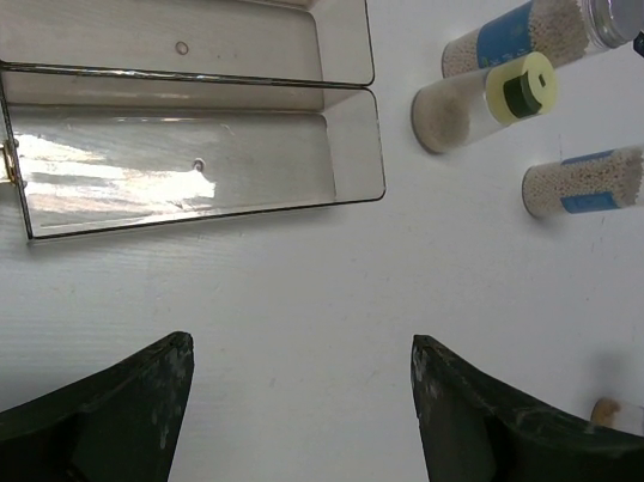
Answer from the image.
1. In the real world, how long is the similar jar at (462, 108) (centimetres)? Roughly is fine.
Looks like 12 centimetres.
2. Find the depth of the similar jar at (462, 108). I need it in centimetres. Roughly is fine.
39 centimetres from the camera.
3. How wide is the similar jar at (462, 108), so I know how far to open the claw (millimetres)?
51 millimetres, roughly.
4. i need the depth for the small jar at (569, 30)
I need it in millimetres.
I'd say 351 millimetres.
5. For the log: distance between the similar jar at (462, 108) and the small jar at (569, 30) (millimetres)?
roughly 91 millimetres
